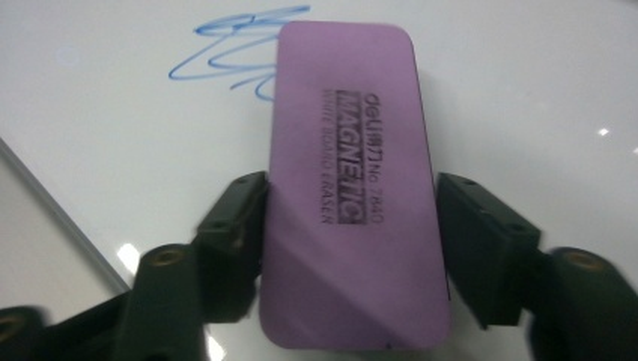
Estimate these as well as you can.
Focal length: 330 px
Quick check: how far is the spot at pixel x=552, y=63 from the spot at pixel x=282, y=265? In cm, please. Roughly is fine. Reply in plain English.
approx 15 centimetres

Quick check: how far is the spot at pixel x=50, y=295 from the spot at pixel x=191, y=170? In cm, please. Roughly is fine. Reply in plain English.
approx 7 centimetres

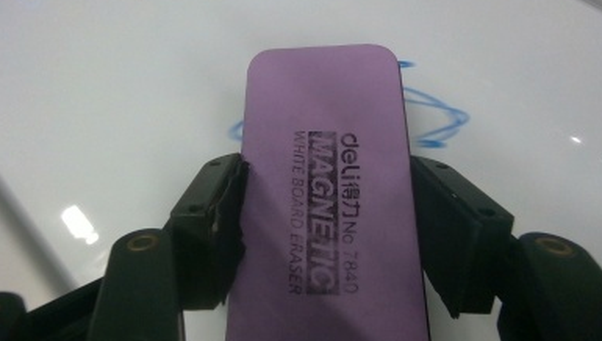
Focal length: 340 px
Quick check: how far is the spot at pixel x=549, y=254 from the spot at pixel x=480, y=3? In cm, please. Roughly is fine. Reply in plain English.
approx 14 centimetres

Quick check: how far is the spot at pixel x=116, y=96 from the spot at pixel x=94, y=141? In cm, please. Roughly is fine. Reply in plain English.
approx 2 centimetres

